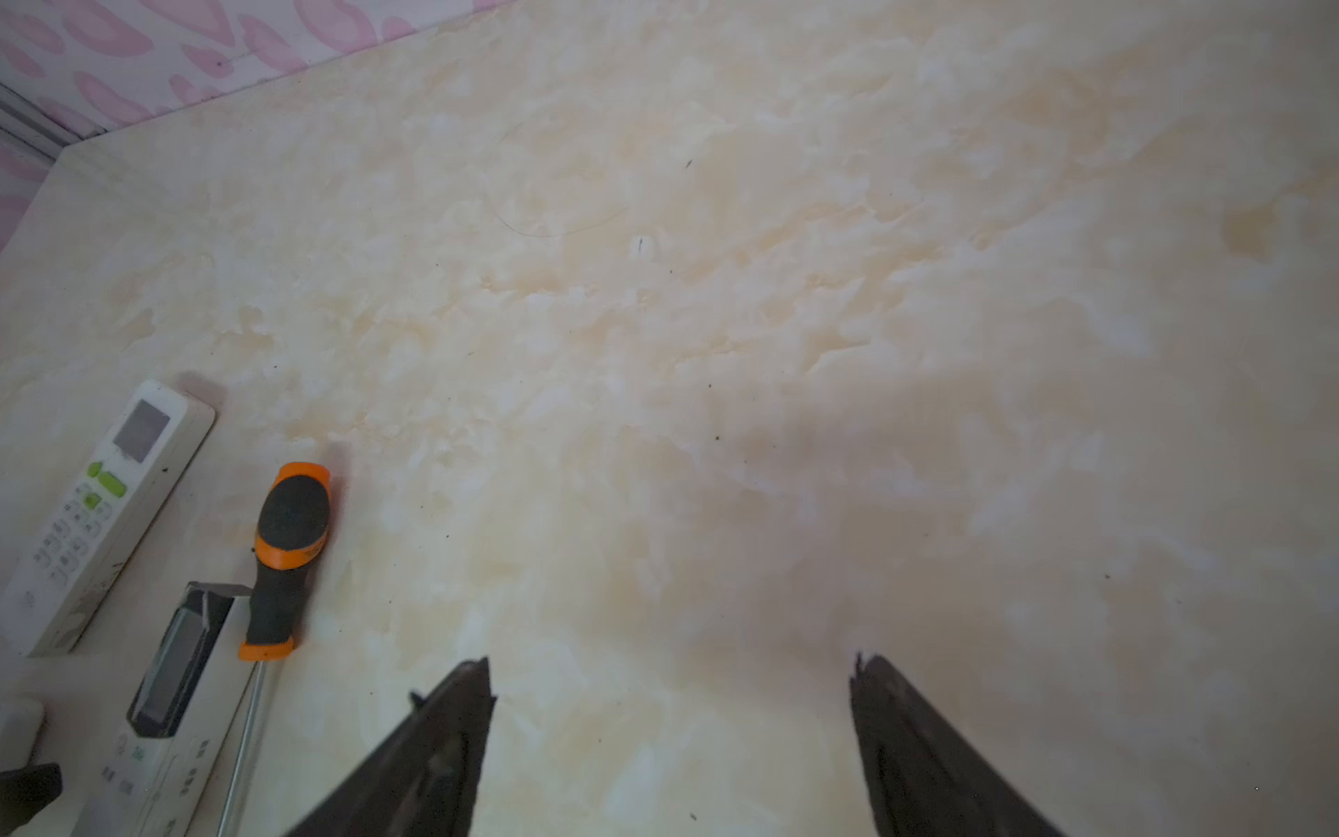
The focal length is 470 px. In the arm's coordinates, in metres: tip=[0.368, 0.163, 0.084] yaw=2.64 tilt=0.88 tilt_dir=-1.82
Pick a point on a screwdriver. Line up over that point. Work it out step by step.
Screwdriver: pixel (295, 513)
Going straight down, the gripper lands at: (725, 658)
Error right in the image ≈ -0.188 m
Error up in the image ≈ 0.056 m
Image right, in the arm's axes = (cos(yaw), sin(yaw)) = (cos(2.64), sin(2.64)) = (-0.877, 0.481)
Image up, in the arm's axes = (-sin(yaw), cos(yaw)) = (-0.481, -0.877)
Move = error right × image right + error up × image up = -0.188 × (-0.877, 0.481) + 0.056 × (-0.481, -0.877) = (0.138, -0.140) m
New position = tip + move = (0.368, 0.163) + (0.138, -0.140) = (0.506, 0.023) m
Distance to move = √(0.138² + (-0.140)²) = 0.197 m
Lined up to begin with (within 0.02 m)? 0.197 ≥ 0.02, so no
